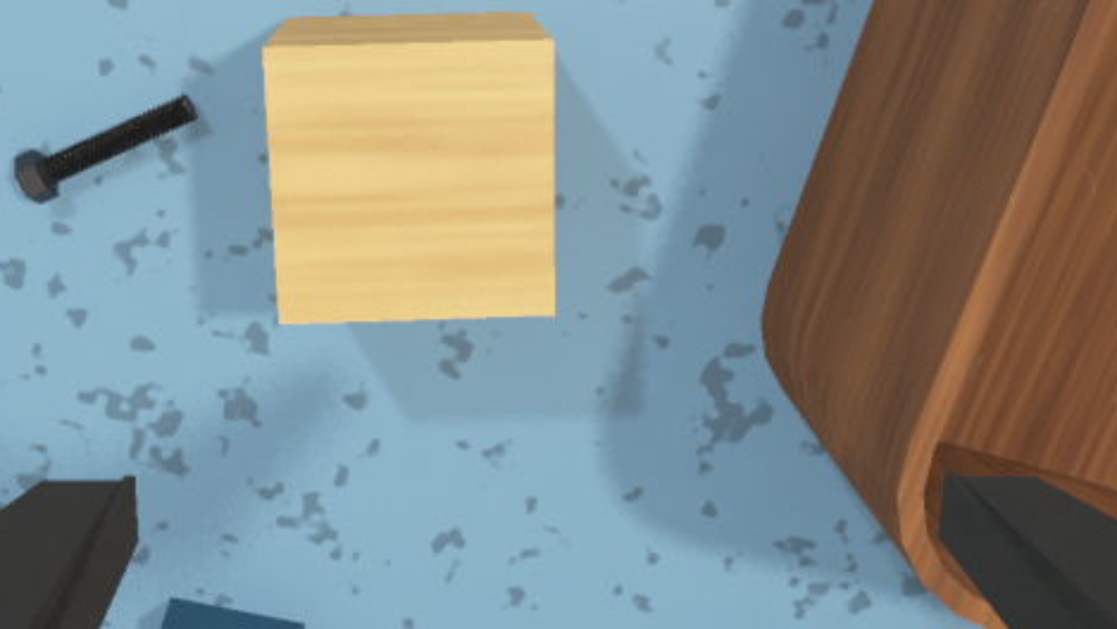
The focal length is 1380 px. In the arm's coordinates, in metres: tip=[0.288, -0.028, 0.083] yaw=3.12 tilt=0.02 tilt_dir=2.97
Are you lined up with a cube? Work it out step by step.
Cube: at (410, 167)
Spot straight below the gripper: (479, 210)
Error right in the picture ≈ -0.011 m
Error up in the picture ≈ 0.008 m
Picture right, in the arm's axes = (cos(yaw), sin(yaw)) = (cos(3.12), sin(3.12)) = (-1.000, 0.022)
Picture up, in the arm's axes = (-sin(yaw), cos(yaw)) = (-0.022, -1.000)
Move = error right × picture right + error up × picture up = -0.011 × (-1.000, 0.022) + 0.008 × (-0.022, -1.000) = (0.011, -0.008) m
New position = tip + move = (0.288, -0.028) + (0.011, -0.008) = (0.299, -0.036) m
Length of the move = √(0.011² + (-0.008)²) = 0.014 m
Lined up (within 0.02 m)? 0.014 < 0.02, so yes
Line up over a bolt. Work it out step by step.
Bolt: at (96, 148)
Spot straight below the gripper: (479, 210)
Error right in the picture ≈ -0.074 m
Error up in the picture ≈ 0.003 m
Picture right, in the arm's axes = (cos(yaw), sin(yaw)) = (cos(3.12), sin(3.12)) = (-1.000, 0.022)
Picture up, in the arm's axes = (-sin(yaw), cos(yaw)) = (-0.022, -1.000)
Move = error right × picture right + error up × picture up = -0.074 × (-1.000, 0.022) + 0.003 × (-0.022, -1.000) = (0.074, -0.005) m
New position = tip + move = (0.288, -0.028) + (0.074, -0.005) = (0.362, -0.033) m
Length of the move = √(0.074² + (-0.005)²) = 0.074 m
Lined up before the move (within 0.02 m)? 0.074 ≥ 0.02, so no
